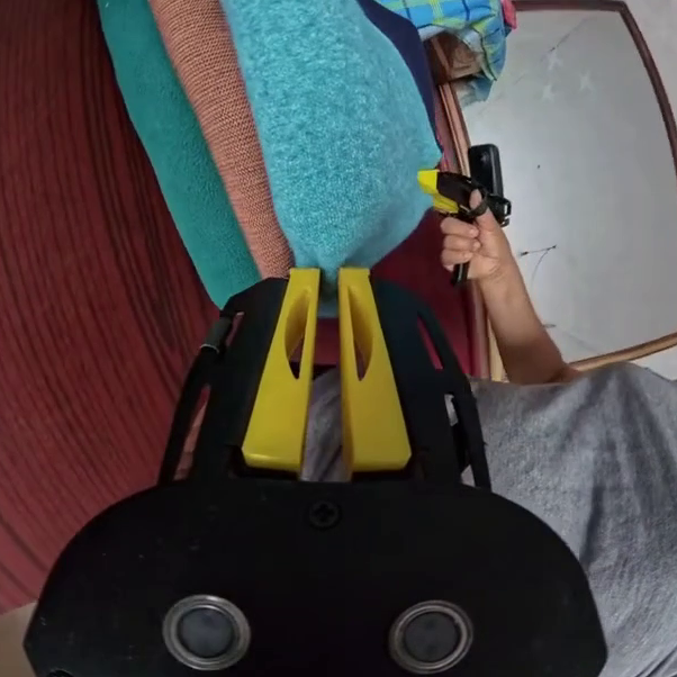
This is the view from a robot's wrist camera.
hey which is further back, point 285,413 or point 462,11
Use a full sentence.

In terms of distance to the camera, between point 285,413 and point 462,11 the larger belongs to point 462,11.

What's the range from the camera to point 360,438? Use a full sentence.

Point 360,438 has a depth from the camera of 74 mm.

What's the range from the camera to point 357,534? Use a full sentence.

From the lens, point 357,534 is about 52 mm away.

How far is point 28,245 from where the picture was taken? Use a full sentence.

As far as I can tell, point 28,245 is 132 mm from the camera.

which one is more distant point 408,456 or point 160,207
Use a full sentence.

Depth comparison of point 408,456 and point 160,207: the farther is point 160,207.

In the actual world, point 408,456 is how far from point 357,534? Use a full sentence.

The vector from point 408,456 to point 357,534 has a length of 24 mm.

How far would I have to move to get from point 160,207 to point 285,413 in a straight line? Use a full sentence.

The actual distance between point 160,207 and point 285,413 is close to 228 mm.

